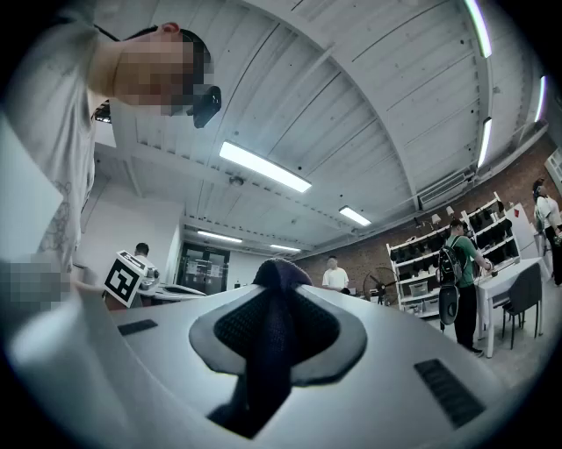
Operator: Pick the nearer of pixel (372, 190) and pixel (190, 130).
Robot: Pixel (190, 130).
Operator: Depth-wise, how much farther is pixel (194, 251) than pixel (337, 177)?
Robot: Approximately 2.5 m.
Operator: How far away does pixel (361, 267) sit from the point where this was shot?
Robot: Roughly 3.8 m.
